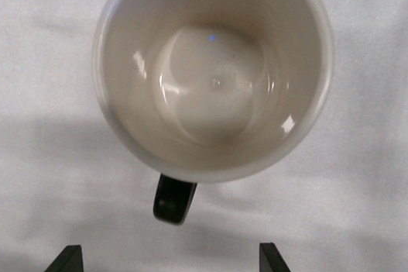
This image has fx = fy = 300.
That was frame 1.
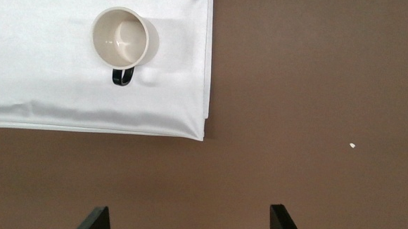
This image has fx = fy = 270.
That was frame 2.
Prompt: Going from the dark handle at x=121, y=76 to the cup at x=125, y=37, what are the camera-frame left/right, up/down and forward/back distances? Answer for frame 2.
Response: 0.1 cm to the right, 7.4 cm up, 1.7 cm forward

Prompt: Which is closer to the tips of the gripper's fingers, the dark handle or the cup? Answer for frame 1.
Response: the dark handle

